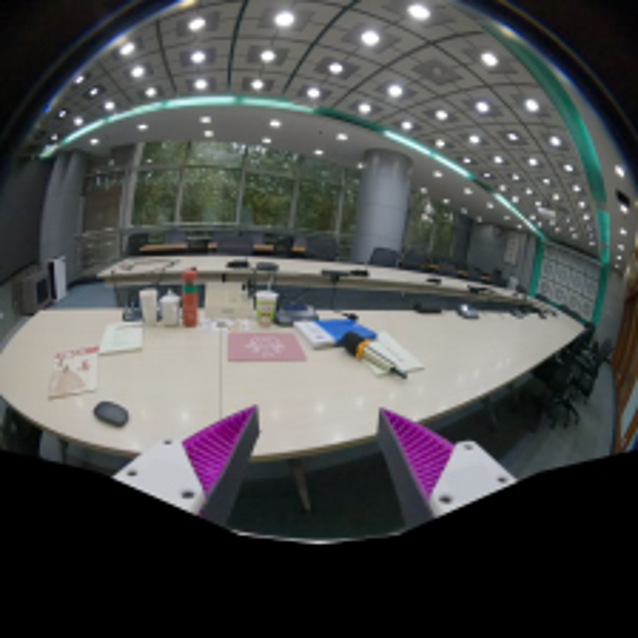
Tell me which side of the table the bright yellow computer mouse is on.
The computer mouse is on the left side of the table, but it is dark grey or black, not bright yellow.
Check if the pillar at (380,206) is closer to camera than the spot at pixel (326,303). Answer yes or no.
No.
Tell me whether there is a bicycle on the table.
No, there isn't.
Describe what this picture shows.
A fisheye view of a conference room with a long, light-coloured table holding papers, bottles and other small items, with a gripper's two jaws in the foreground.
Is the pink mat at (266,346) less than 7 ft away from where the picture was taken? Answer yes or no.
Yes.
Checking: how far is the spot at pixel (414,232) from my camera right now? Round it.
23 ft.
Quick one: depth of the spot at pixel (320,485)? Round it.
4 ft.
